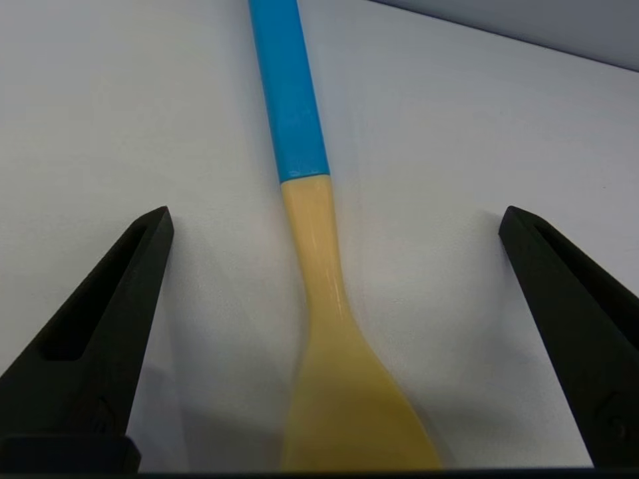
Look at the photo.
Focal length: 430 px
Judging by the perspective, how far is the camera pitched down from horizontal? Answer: 76 deg
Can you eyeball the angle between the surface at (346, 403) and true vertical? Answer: 86 deg
